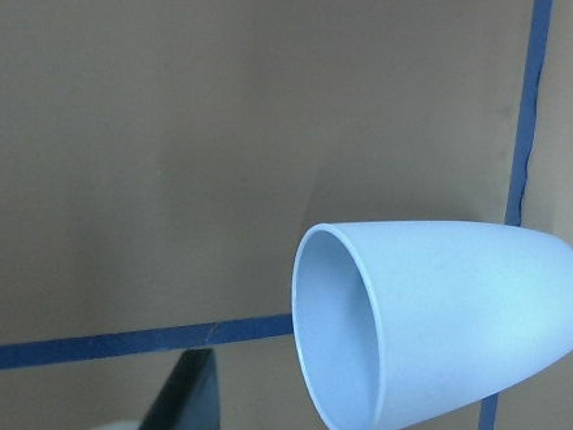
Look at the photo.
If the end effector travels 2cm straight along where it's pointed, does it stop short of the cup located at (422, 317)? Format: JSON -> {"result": true}
